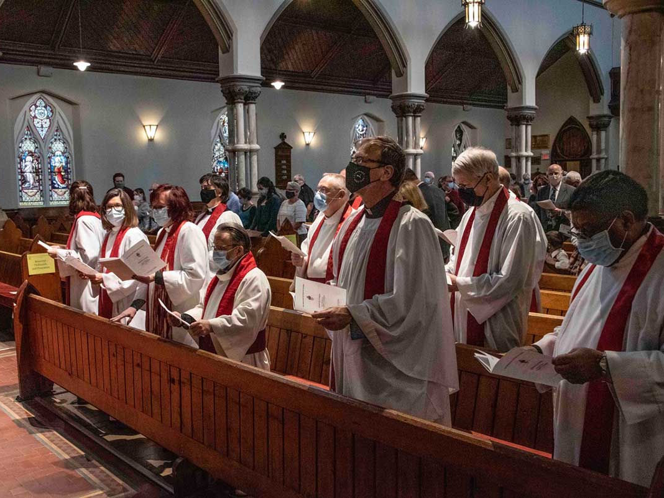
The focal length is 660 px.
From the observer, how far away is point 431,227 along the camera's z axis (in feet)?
8.59

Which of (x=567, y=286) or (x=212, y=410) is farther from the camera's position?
(x=567, y=286)

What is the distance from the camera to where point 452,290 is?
3.43 m

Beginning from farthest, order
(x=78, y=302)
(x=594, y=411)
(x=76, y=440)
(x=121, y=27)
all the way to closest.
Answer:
(x=121, y=27) > (x=78, y=302) > (x=76, y=440) > (x=594, y=411)

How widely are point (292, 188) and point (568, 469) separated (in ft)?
25.4

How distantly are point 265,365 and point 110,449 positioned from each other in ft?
4.25

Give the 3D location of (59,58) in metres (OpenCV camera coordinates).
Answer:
(-5.88, -4.10, 14.19)

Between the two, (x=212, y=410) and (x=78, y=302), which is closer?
(x=212, y=410)

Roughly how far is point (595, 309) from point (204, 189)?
13.0ft

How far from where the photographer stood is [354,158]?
2.69 m

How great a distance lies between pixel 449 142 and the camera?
22.2m

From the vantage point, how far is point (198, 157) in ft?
54.8

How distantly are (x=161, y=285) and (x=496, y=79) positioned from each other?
66.0ft

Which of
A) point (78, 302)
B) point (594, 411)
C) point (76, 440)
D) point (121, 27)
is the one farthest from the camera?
point (121, 27)

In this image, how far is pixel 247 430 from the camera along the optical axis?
3047mm

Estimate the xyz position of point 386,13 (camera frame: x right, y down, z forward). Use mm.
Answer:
(1124, -4876, 13770)

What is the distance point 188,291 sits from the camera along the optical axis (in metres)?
4.04

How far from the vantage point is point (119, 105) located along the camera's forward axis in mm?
15349

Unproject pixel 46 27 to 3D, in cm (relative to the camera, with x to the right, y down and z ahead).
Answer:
(-590, -459, 1362)

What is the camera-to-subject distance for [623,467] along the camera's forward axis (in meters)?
1.96

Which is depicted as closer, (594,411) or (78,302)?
(594,411)

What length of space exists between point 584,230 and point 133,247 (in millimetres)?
2565

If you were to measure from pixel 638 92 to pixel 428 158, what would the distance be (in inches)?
684
